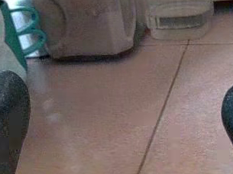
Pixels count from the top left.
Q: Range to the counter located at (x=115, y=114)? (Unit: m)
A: 0.267 m
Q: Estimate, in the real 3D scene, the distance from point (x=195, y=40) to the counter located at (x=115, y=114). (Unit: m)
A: 0.157 m
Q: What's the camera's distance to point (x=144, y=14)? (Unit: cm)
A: 36.7 cm
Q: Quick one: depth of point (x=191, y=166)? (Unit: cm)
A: 20.2 cm
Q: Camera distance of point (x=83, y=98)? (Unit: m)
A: 0.300 m
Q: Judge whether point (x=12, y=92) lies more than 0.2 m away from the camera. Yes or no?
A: no
